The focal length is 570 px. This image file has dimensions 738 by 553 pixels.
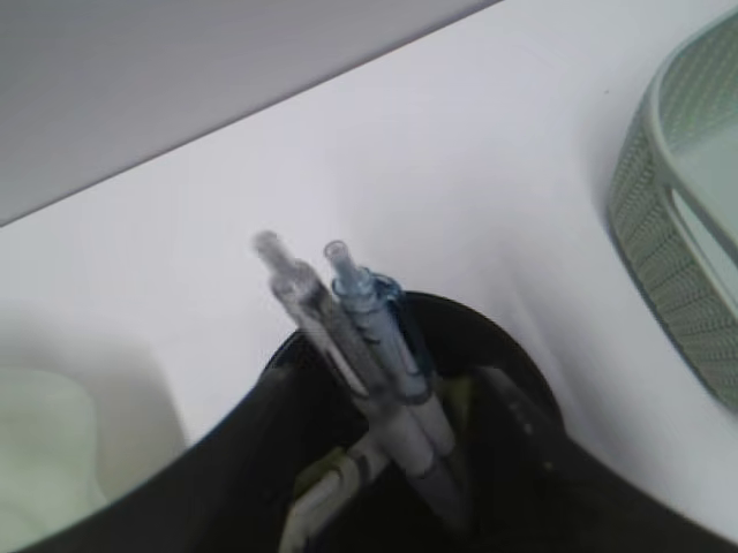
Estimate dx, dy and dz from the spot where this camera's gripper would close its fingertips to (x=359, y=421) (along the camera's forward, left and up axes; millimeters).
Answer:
(42, 6, -12)

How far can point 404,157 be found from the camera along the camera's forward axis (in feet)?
0.910

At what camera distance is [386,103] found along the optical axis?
28.6 centimetres

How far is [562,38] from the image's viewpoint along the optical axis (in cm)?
28.7

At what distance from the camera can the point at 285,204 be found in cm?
27.4

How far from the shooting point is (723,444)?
22.9 centimetres

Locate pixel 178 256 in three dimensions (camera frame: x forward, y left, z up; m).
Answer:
(0.272, 0.091, 0.000)

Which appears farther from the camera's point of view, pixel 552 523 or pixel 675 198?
pixel 675 198

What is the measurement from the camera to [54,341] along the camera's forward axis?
266 mm

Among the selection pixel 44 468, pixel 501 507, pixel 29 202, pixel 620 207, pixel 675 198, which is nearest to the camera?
pixel 501 507

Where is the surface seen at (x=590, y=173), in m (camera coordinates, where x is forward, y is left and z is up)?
(0.266, -0.103, 0.038)

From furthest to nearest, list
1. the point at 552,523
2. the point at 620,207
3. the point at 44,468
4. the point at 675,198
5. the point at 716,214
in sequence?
the point at 44,468 > the point at 620,207 > the point at 675,198 > the point at 716,214 > the point at 552,523

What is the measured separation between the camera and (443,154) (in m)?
0.276

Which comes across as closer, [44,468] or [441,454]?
[441,454]

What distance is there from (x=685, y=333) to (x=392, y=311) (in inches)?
5.25

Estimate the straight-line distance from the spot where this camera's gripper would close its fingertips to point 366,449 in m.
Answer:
0.043

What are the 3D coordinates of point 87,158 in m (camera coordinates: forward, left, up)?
(0.267, 0.132, 0.045)

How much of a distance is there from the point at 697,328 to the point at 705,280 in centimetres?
3.4

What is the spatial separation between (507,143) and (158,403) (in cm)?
20.1

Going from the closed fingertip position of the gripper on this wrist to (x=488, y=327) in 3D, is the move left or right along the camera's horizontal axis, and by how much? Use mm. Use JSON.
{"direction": "right", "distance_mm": 29}

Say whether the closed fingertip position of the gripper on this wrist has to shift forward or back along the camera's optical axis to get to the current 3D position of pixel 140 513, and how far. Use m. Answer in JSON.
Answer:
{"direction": "back", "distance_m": 0.051}

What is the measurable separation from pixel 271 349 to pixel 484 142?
0.141 metres

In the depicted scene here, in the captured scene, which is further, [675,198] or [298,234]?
[298,234]

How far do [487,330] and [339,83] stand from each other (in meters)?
0.181

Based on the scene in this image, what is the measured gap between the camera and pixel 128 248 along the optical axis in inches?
10.83

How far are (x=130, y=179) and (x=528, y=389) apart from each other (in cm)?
22.2

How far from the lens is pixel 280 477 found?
103 millimetres
